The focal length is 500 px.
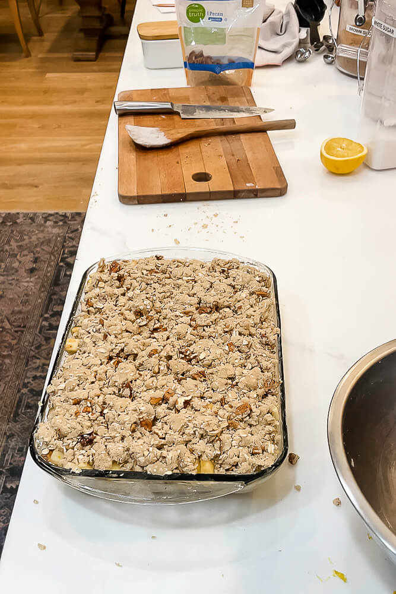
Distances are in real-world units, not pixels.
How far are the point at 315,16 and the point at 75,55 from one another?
8.19 feet

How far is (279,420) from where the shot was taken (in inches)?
21.1

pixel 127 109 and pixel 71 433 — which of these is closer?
pixel 71 433

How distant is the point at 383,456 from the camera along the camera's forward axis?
21.3 inches

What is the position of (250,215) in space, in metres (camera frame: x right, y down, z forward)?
(0.10, -0.15, 0.95)

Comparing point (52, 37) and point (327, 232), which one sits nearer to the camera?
point (327, 232)

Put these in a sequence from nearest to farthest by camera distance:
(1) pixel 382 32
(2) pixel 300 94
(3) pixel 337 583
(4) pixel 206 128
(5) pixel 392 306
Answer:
1. (3) pixel 337 583
2. (5) pixel 392 306
3. (1) pixel 382 32
4. (4) pixel 206 128
5. (2) pixel 300 94

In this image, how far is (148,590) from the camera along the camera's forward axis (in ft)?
1.58

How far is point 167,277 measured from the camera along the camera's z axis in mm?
713

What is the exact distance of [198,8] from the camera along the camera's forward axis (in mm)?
1190

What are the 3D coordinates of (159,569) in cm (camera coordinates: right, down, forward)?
(-4, 27, 49)

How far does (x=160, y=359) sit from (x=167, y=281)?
143 mm

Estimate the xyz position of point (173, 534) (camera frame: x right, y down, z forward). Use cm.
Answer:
(-2, 24, 52)

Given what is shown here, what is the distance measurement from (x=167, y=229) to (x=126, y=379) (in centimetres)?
42

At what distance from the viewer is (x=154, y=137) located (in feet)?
3.49

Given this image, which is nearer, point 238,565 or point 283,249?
point 238,565

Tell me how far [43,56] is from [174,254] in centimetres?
337

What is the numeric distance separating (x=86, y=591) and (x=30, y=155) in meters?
2.39

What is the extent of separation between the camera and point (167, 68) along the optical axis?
58.1 inches

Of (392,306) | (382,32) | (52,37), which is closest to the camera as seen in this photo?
(392,306)

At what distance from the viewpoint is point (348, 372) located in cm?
51

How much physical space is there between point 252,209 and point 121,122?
419 millimetres

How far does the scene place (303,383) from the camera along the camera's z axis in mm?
666
